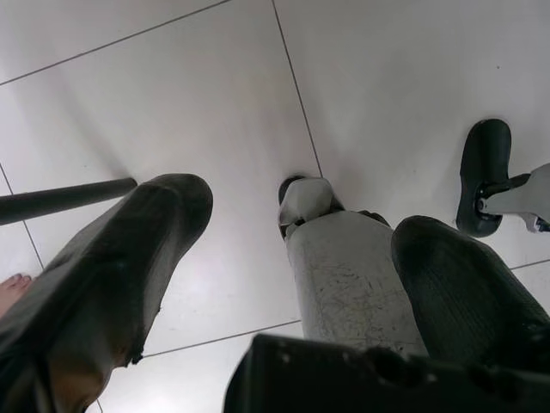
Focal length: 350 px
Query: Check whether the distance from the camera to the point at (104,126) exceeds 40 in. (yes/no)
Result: No.
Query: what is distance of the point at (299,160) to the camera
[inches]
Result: ~22.2 in.
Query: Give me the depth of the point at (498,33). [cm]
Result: ~52.1 cm.
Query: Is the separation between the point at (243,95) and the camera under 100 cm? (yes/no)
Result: Yes.
